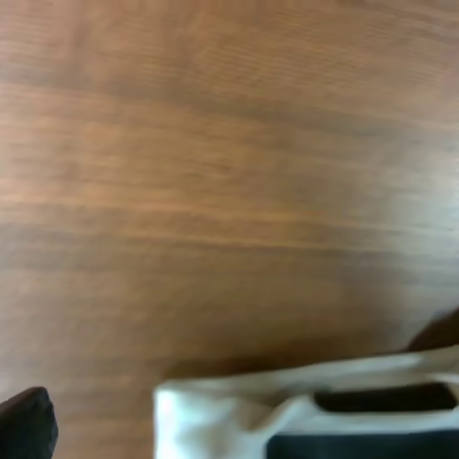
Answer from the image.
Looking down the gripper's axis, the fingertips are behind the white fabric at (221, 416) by 6.8cm.
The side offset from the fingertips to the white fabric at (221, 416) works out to 2.2cm left.
